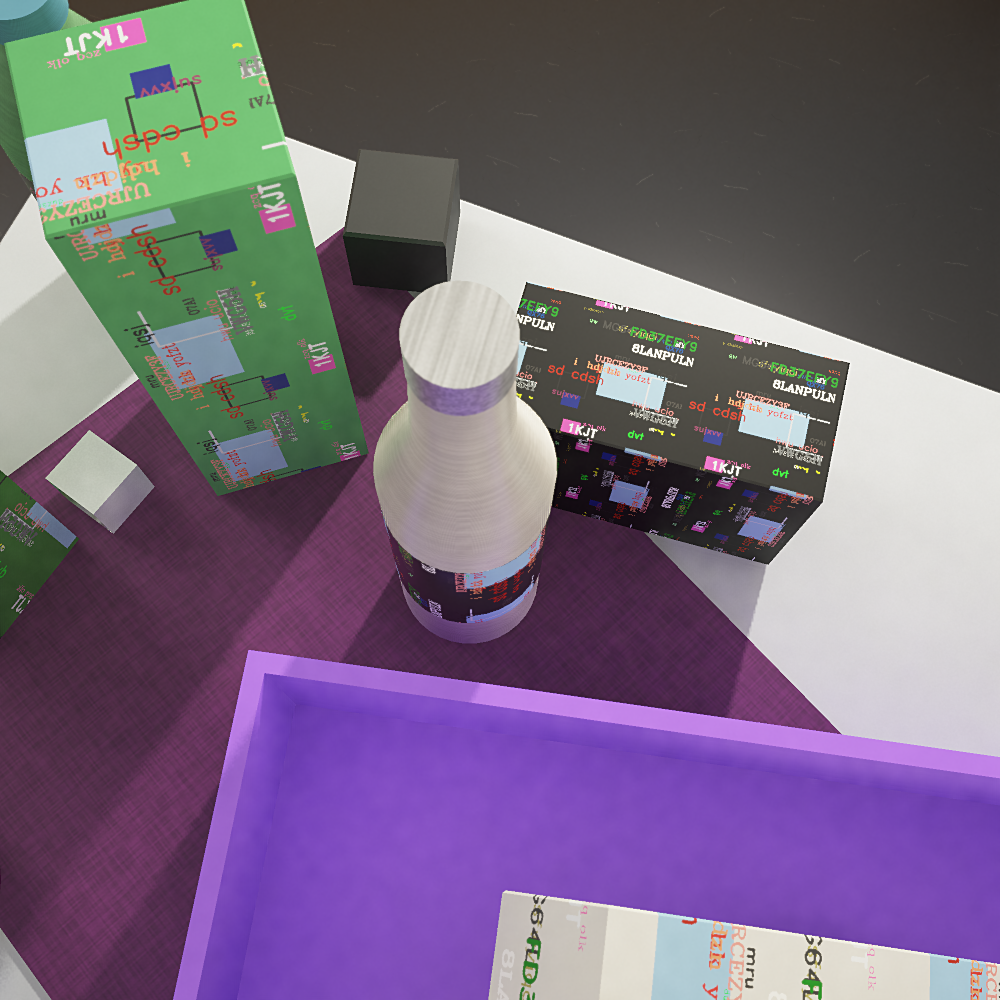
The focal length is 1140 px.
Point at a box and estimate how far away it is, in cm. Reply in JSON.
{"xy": [190, 232], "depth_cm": 32.7}
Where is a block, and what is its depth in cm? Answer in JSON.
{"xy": [402, 220], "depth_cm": 50.7}
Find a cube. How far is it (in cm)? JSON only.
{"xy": [100, 481], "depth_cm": 48.5}
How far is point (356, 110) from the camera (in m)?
1.383
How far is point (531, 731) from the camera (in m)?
0.458
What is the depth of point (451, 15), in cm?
143.1
